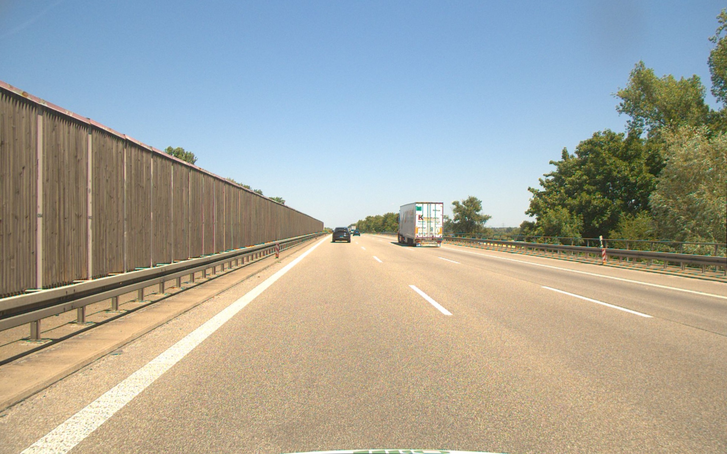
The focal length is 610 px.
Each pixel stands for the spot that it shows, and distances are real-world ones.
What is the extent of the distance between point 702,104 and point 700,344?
231ft

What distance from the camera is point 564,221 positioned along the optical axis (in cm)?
4443

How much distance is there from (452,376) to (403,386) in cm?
66

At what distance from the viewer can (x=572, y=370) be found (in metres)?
6.83

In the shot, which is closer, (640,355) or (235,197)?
(640,355)

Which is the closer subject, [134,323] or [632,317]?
[134,323]

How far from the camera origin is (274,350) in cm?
773

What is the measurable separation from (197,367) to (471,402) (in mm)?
3047

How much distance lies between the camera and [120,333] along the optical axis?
8.27 meters

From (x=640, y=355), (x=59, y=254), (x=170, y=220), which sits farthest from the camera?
(x=170, y=220)

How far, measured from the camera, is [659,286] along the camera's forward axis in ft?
58.3

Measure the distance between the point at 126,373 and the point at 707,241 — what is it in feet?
88.7

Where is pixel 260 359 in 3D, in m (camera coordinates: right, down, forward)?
(-1.28, 1.52, 7.17)

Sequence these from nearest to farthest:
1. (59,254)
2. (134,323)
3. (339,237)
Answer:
1. (134,323)
2. (59,254)
3. (339,237)

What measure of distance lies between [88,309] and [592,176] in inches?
1691

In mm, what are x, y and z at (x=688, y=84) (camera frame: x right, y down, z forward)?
(34252, -14183, 65706)

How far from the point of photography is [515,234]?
4963 cm

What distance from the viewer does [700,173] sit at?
28.8m

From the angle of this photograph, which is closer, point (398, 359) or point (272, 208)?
point (398, 359)

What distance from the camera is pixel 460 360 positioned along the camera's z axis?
7.24 metres

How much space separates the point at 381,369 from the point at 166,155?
1237 centimetres

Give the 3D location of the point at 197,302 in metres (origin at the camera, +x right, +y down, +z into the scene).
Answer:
(-3.29, 1.45, 11.67)

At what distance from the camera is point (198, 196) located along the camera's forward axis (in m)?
21.0
